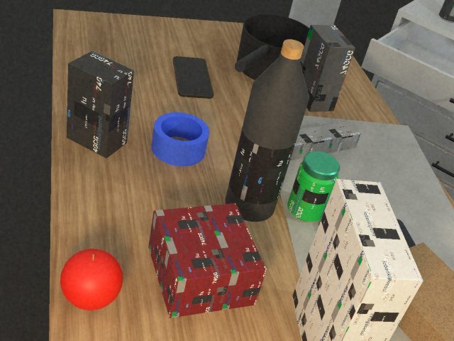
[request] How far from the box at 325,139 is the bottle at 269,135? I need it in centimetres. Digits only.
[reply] 30.1
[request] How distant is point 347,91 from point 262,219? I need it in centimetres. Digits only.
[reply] 53.1
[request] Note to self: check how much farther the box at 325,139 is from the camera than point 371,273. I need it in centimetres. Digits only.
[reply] 54.0
